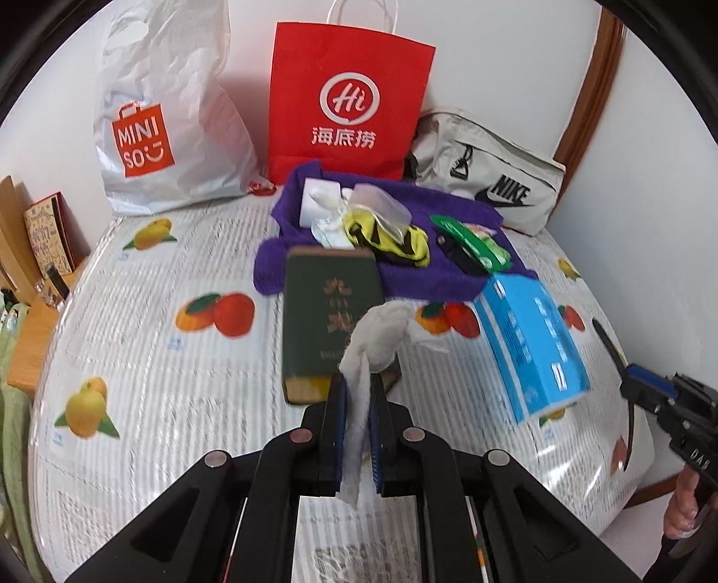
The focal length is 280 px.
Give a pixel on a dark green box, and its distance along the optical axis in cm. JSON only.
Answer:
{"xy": [327, 314], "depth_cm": 19.2}

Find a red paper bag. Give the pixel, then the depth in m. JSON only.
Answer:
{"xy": [350, 103], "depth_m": 0.312}

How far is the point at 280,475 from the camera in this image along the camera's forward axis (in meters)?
0.059

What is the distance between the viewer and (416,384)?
241 millimetres

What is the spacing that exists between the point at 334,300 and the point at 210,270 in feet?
0.549

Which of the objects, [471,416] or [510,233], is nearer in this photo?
[471,416]

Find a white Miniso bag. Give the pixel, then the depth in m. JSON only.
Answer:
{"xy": [170, 125], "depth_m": 0.208}

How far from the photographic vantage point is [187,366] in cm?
20.8

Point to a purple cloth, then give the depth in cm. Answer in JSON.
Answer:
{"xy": [402, 272], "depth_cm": 27.3}

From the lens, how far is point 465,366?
10.35 inches

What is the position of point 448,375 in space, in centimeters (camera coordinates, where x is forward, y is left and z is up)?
(25.3, -9.1, -6.2)

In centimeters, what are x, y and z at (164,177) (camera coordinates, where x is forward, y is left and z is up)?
(26.1, 24.3, 17.2)

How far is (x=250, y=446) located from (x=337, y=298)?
0.435ft

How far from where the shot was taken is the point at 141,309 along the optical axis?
227 millimetres

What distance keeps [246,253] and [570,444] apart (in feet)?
1.451

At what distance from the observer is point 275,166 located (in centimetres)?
38.1

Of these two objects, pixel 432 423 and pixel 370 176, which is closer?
pixel 432 423

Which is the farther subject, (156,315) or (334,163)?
(334,163)

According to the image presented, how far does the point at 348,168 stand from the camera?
40.1 cm

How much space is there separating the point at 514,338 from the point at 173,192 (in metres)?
0.450

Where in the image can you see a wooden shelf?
(27, 250)

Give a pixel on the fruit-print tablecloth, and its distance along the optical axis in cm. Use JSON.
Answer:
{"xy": [157, 337], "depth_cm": 21.6}

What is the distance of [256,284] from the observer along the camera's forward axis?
0.858 ft
